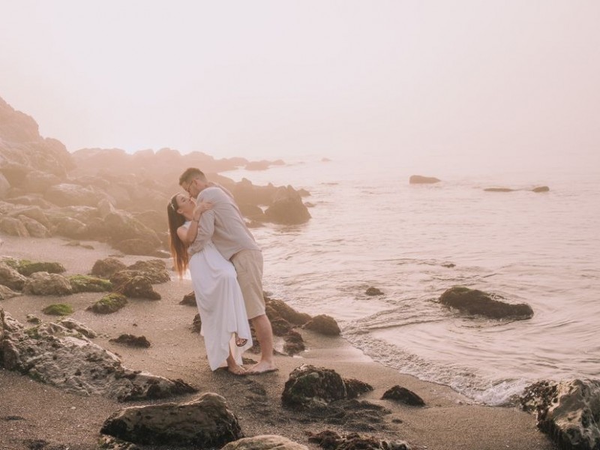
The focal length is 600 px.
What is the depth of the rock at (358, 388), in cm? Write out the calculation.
Endpoints: (345, 388), (373, 388)
Real size ≈ 31.1 cm
Size in pixels = 373 - 345 = 28 px
Depth = focal length × real size / size in pixels = 600 × 31.1 / 28 = 666.4 cm
